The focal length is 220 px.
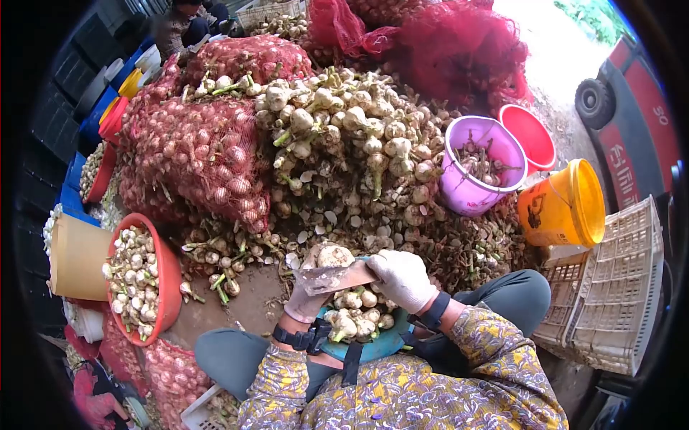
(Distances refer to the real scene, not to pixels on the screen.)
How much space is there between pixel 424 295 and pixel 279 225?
1.863 feet

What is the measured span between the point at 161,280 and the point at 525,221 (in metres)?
1.318

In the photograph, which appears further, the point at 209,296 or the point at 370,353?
the point at 209,296

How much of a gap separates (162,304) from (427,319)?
2.706ft

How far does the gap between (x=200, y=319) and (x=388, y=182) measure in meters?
0.886

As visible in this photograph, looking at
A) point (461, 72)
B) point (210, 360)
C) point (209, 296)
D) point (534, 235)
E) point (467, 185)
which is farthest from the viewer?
point (461, 72)

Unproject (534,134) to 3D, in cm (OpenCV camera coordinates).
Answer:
(76.2, -34.7, 62.8)

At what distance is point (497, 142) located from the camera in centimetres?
57.0

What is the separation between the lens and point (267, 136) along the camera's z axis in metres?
0.538

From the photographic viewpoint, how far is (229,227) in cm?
64.2

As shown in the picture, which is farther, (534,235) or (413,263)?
(534,235)

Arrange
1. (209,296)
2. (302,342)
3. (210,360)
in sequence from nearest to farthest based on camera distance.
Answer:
(302,342) → (210,360) → (209,296)

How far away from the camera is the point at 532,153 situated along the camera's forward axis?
0.663 metres

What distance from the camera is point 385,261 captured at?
335 millimetres

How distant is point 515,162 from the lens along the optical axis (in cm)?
52.3

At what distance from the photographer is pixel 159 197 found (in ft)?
2.044

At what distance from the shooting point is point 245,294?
0.693 meters

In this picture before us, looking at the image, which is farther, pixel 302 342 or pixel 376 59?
pixel 376 59

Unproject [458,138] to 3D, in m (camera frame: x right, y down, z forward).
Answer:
(0.343, -0.251, 0.609)

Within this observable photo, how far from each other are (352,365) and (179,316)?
0.839m

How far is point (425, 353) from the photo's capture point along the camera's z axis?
0.373m

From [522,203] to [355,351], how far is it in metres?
0.758

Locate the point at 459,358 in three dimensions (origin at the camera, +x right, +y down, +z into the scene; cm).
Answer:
(21.9, 28.5, 33.6)
